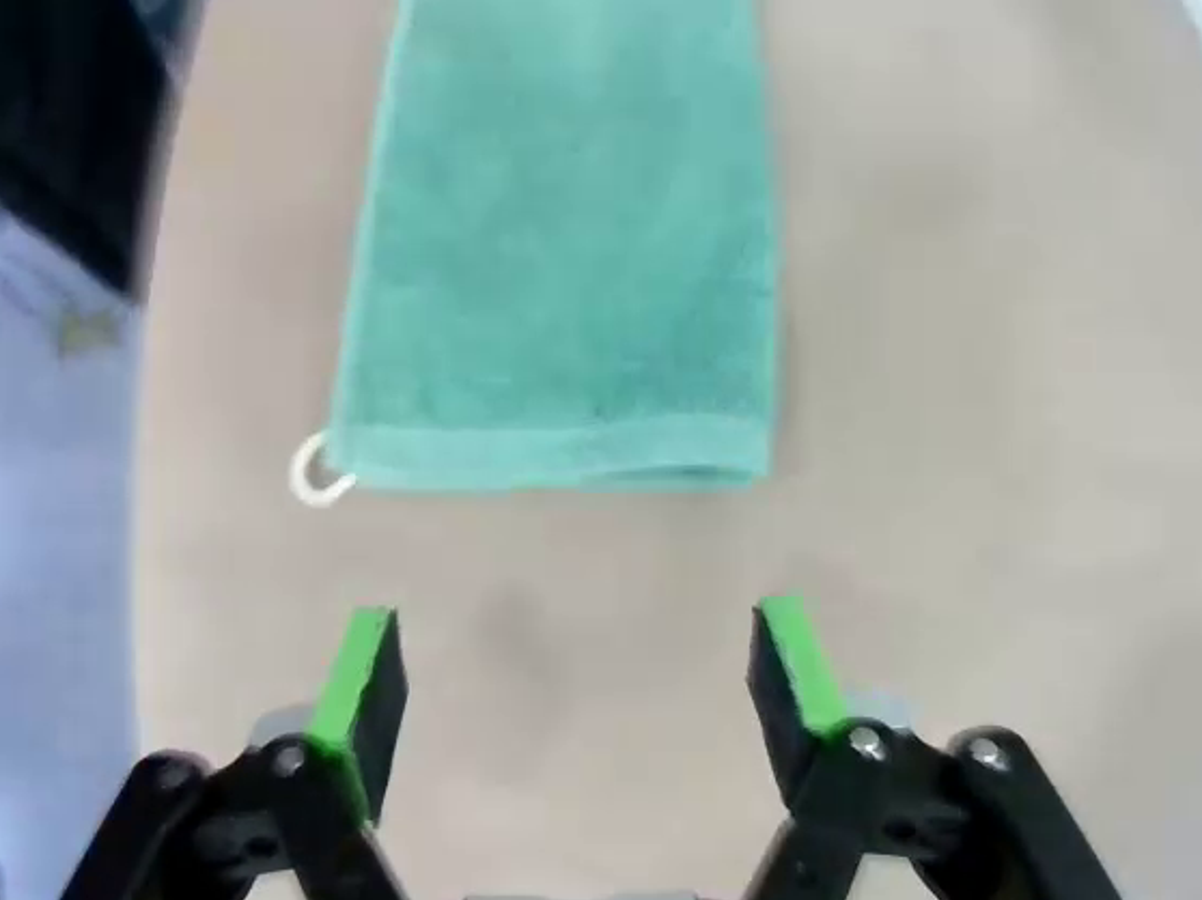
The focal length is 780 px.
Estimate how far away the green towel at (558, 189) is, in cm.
34.5
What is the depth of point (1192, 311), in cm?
29.2
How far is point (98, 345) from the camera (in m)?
1.323
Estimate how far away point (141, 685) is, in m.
0.304
